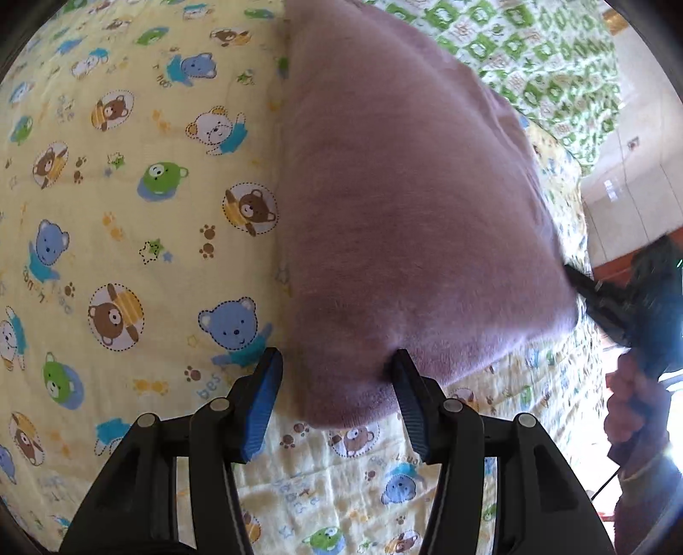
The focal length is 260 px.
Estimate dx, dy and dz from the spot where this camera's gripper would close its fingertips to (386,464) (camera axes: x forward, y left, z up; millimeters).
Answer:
(10, -34, -81)

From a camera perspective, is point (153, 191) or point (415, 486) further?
point (415, 486)

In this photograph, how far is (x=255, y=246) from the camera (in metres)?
0.125

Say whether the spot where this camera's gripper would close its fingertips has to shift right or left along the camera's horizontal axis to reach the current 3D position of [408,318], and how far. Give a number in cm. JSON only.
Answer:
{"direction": "right", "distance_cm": 3.3}

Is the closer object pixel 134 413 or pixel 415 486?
pixel 134 413

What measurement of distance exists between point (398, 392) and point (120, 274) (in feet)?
0.444

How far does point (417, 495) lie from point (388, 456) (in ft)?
0.170

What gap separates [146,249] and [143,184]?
0.034 meters

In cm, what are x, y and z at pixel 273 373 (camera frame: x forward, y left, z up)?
(10.4, 2.6, -3.6)

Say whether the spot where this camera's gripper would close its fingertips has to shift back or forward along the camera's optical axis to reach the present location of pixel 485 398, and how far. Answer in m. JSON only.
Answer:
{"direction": "forward", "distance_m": 0.049}

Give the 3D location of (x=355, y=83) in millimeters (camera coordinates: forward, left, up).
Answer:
(117, -12, 116)

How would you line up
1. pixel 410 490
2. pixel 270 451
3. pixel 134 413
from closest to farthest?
pixel 134 413, pixel 270 451, pixel 410 490

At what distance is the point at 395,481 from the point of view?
0.460 feet

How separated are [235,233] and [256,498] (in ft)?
0.461

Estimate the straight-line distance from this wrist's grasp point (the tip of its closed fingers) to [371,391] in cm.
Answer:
2.7

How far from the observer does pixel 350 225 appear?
4.48 inches

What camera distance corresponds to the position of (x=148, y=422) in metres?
0.061

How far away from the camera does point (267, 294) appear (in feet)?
0.411

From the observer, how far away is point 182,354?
0.102m

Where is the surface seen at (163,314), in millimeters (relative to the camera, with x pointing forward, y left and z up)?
(100, 78, -12)

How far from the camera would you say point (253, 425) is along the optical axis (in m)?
0.074

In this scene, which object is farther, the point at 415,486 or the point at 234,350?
the point at 415,486

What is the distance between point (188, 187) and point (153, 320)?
6.6cm

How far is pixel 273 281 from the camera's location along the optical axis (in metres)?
0.127

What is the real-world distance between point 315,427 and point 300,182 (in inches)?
4.74

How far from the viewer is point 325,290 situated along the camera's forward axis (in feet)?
0.364

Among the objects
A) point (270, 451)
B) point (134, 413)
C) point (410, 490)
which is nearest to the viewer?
point (134, 413)
